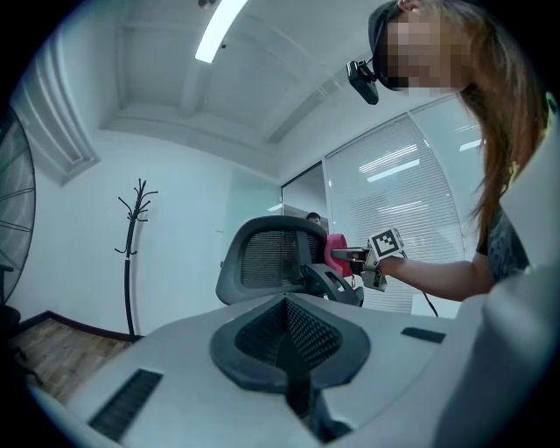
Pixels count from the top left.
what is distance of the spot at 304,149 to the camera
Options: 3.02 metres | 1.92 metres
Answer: 1.92 metres
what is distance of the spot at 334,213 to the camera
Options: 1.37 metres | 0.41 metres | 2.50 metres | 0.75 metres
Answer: 1.37 metres
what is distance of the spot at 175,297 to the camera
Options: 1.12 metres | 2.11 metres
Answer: 1.12 metres
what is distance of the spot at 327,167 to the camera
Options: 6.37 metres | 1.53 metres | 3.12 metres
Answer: 1.53 metres
